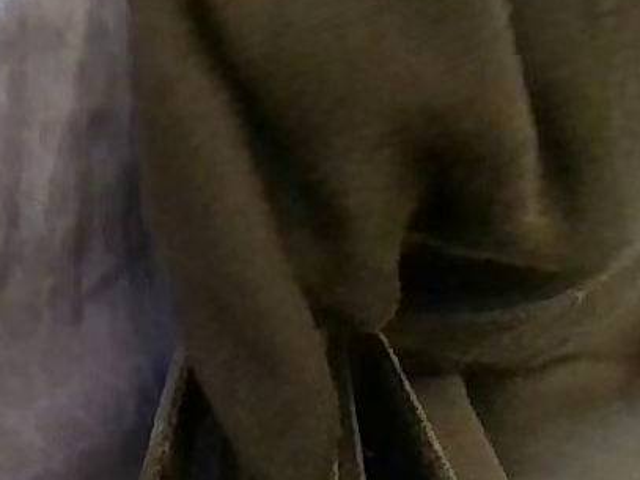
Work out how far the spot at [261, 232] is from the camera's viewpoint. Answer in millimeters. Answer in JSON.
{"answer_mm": 105}

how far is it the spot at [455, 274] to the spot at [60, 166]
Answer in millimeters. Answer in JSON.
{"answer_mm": 56}

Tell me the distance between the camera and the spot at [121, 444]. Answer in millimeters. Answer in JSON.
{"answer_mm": 137}

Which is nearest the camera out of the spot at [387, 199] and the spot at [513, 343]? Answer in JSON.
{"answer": "spot at [387, 199]"}

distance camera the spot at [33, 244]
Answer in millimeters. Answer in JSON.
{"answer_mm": 137}

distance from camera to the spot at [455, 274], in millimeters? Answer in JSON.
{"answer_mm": 134}

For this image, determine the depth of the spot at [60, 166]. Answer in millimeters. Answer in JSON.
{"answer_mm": 142}

